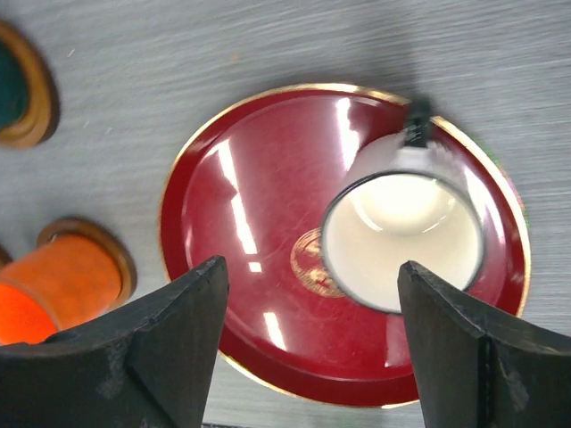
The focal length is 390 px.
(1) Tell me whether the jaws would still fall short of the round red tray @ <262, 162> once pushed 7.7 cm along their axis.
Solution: Yes
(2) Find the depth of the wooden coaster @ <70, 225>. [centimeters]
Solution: 37.4
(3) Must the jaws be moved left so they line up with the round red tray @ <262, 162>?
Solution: Yes
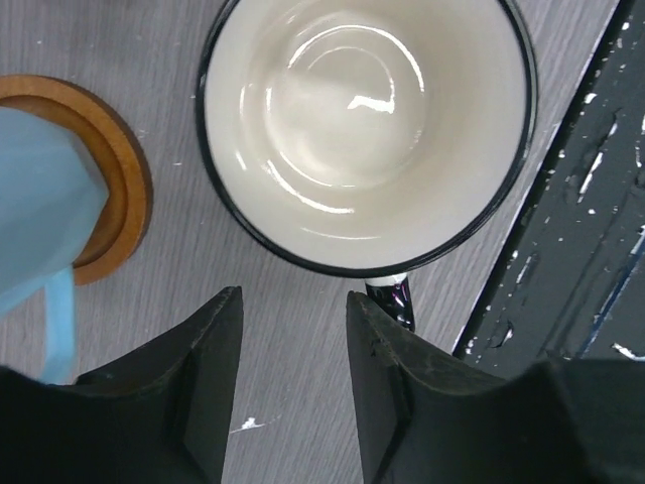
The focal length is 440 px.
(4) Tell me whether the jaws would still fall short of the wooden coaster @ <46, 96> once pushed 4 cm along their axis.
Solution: Yes
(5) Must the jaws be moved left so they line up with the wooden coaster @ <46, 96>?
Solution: Yes
